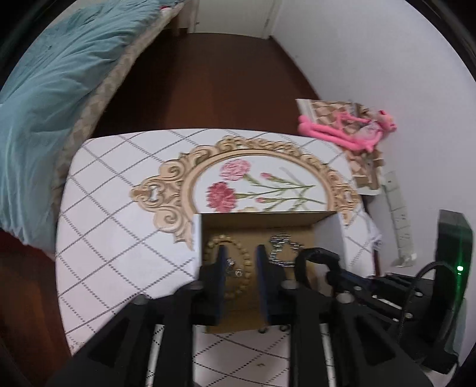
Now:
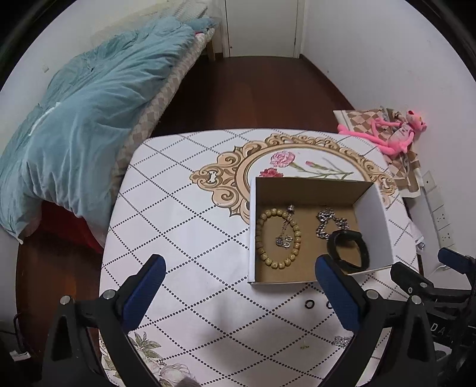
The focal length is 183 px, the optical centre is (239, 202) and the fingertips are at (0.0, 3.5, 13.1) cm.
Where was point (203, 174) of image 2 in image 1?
[144, 190]
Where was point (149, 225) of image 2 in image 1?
[94, 252]
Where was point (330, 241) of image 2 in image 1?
[282, 270]
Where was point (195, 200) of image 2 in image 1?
[137, 224]
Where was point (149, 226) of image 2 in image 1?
[94, 254]
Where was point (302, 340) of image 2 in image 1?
[257, 359]
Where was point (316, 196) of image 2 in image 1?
[270, 222]
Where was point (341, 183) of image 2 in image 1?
[299, 213]
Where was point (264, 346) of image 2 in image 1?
[223, 366]
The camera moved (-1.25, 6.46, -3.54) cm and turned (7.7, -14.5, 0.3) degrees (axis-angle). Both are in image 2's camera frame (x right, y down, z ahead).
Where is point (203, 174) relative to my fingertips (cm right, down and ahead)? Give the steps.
Same point in image 1: (144, 190)
Lens distortion: noticeable, but triangulation still works here
Without the rotation = (144, 190) rotated by (-7.7, 14.5, -0.3) degrees = (197, 215)
Shift in y = 215 - 174 = 41 px
Pixels from centre = 215 - 202 = 13 px
Depth = (focal length * move down - pixels from centre * move ahead) / shift = (183 * 6.46 - 13 * (-3.54)) / 41 = (1182.18 - (-46.02)) / 41 = 1228.2 / 41 = 30.0 cm
Right of the camera ~ -6.1 cm
Down from the camera ~ -4.7 cm
Offset = (right, down, depth) - fingertips = (-6.1, -4.7, 30.0) - (0.0, 3.5, 13.1) = (-6.1, -8.2, 16.9) cm
If I closed now, would that point be between the fingertips? no
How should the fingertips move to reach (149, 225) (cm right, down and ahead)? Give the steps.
Same point in image 1: (94, 252)
Lens distortion: too large to triangulate
Depth by eye ~ 26.5 cm
Right of the camera ~ -14.3 cm
Down from the camera ~ 3.6 cm
Offset = (right, down, depth) - fingertips = (-14.3, 3.6, 26.5) - (0.0, 3.5, 13.1) = (-14.3, 0.1, 13.4) cm
If I closed now, would that point be between the fingertips? no
